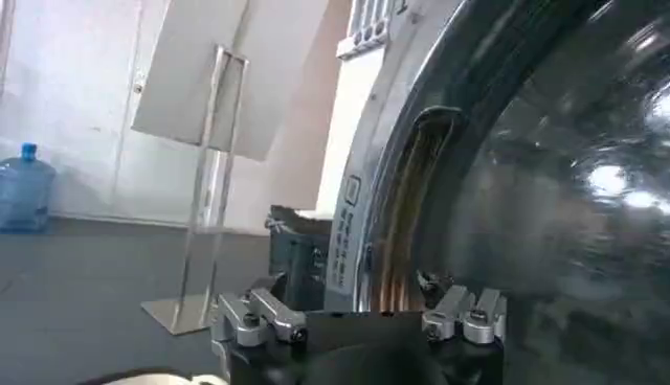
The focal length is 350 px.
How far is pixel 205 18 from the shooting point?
1196 millimetres

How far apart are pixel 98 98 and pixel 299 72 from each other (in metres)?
2.19

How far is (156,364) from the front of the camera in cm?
99.2

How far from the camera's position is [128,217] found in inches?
115.09

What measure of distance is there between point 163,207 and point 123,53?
51.28 inches

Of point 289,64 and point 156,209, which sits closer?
point 289,64

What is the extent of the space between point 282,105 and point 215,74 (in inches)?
12.28

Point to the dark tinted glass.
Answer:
[565,187]

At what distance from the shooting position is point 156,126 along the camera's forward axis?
1229 millimetres

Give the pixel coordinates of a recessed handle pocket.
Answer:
(415, 198)

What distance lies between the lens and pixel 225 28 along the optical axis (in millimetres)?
1247

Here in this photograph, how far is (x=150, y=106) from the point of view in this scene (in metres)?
1.20

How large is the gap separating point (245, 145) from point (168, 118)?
1.054ft

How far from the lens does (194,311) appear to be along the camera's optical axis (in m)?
1.35

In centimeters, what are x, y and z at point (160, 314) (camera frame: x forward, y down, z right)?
(130.6, 43.6, -67.7)

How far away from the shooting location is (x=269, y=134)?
1.51 m

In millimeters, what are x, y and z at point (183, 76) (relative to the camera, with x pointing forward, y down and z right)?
(1223, -434, -552)

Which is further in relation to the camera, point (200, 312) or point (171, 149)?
point (171, 149)
